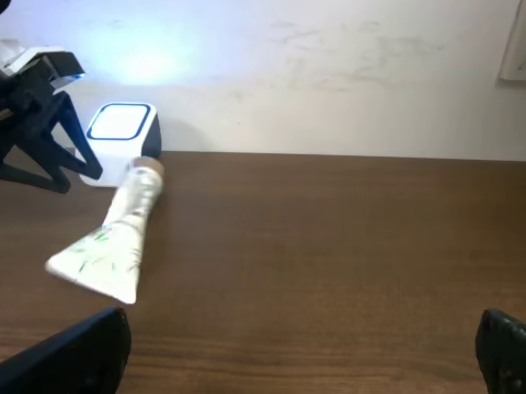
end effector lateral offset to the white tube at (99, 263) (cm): 18.5 to the left
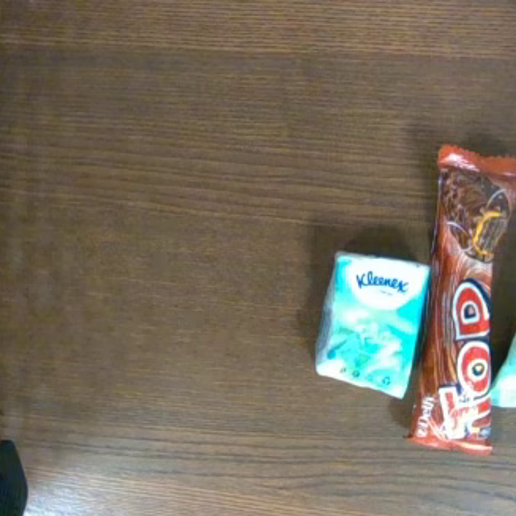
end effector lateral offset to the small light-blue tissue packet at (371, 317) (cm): 5.1 to the right
